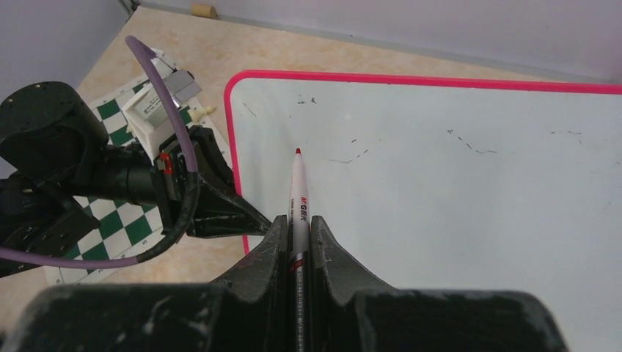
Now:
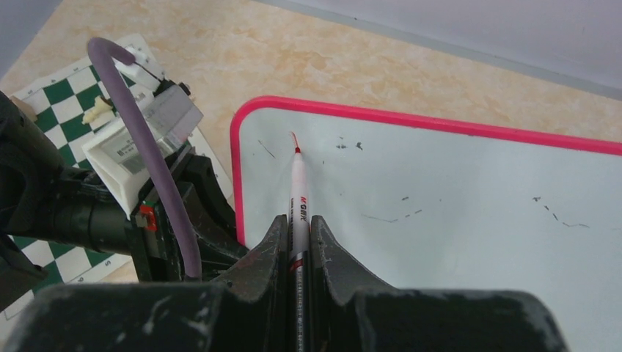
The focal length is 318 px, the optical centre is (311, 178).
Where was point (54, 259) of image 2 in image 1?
[102, 240]
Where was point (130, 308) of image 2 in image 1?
on the gripper
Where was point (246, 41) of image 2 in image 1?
[258, 60]
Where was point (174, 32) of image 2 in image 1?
[200, 57]
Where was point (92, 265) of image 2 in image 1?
[132, 244]
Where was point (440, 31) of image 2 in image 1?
[424, 39]
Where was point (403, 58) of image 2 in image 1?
[392, 64]
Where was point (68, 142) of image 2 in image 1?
hidden
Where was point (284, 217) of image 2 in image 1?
on the gripper
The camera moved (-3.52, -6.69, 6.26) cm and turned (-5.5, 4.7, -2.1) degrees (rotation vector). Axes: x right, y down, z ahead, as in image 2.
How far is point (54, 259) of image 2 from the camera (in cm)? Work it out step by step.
In image 1: (102, 240)
Lens distortion: small
With the camera's turn undone = (102, 240) rotated by (5.5, -4.7, 2.1) degrees = (64, 203)
Parallax in y = 203 − 259 = -56 px
Pixels from centre = 203 − 178 = 25 px
Depth = (focal length × move down − pixels from centre × move ahead) ÷ parallax = (318 × (-6.69) − 25 × 6.26) ÷ (-56) = (-2127.42 − 156.5) ÷ (-56) = -2283.92 ÷ (-56) = 40.8 cm
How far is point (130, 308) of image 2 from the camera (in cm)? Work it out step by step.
In image 1: it moves with the camera, so can't triangulate
Estimated depth ≈ 3.1 cm
